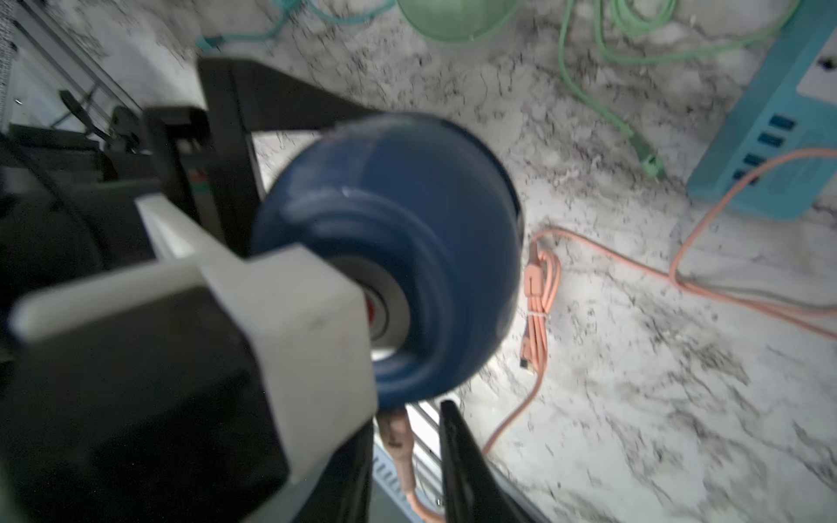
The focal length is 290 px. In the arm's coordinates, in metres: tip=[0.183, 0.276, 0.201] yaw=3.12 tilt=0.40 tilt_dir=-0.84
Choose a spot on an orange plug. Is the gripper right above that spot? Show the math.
Orange plug: at (396, 434)
Where the gripper would land: (409, 420)
Error right in the picture ≈ -0.004 m
Error up in the picture ≈ -0.004 m
Picture right, in the arm's axes = (cos(yaw), sin(yaw)) = (cos(3.12), sin(3.12)) = (-1.000, 0.022)
Picture up, in the arm's axes = (-sin(yaw), cos(yaw)) = (-0.022, -1.000)
Move = error right * picture right + error up * picture up = -0.004 * (-1.000, 0.022) + (-0.004) * (-0.022, -1.000) = (0.004, 0.004) m
New position = tip + move = (0.183, 0.276) + (0.004, 0.004) = (0.187, 0.280) m
Distance to move = sqrt(0.004^2 + 0.004^2) = 0.006 m
Lined up (within 0.02 m)? 0.006 < 0.02, so yes
